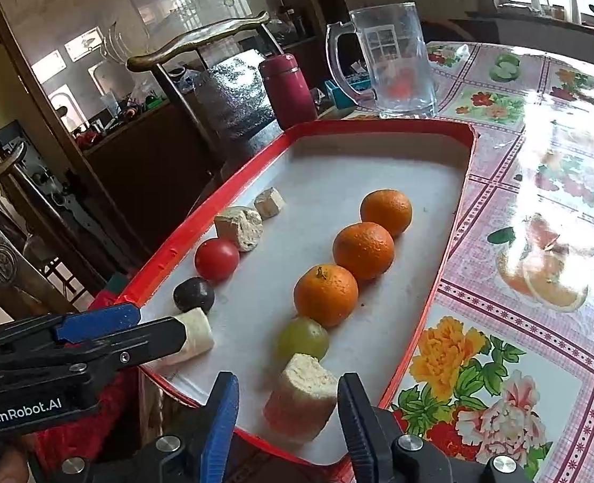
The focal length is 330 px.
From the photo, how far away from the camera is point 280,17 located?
1.36 metres

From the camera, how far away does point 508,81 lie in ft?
1.20

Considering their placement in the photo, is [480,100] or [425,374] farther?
[480,100]

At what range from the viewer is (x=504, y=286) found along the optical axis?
16.2 centimetres

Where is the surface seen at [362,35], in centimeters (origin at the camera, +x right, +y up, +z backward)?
(7.8, 24.7, -32.9)

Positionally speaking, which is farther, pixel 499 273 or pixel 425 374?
pixel 499 273

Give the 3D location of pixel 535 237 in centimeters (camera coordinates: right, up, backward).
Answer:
(16.2, 1.0, -18.0)

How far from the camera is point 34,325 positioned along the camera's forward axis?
0.474 feet

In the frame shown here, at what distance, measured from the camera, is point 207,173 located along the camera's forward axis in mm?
1222

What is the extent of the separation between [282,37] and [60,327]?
152.9 cm

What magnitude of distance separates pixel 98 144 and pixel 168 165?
0.931 ft

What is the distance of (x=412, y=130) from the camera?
0.30 m

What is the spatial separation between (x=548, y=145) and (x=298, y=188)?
272 mm

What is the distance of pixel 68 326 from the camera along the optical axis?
0.16 metres

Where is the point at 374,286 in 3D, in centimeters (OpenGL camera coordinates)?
(4.6, -2.6, -19.1)

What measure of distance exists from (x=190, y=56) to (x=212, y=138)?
2.410 ft

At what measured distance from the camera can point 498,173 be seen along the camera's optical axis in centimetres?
24.3

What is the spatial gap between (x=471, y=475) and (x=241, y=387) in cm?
13.2

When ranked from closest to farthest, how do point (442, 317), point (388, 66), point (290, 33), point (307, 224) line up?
point (442, 317) < point (307, 224) < point (388, 66) < point (290, 33)

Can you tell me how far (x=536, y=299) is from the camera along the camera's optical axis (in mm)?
148

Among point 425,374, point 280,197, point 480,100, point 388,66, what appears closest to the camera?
point 425,374

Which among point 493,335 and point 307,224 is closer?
point 493,335

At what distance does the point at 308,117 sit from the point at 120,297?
43.2 centimetres
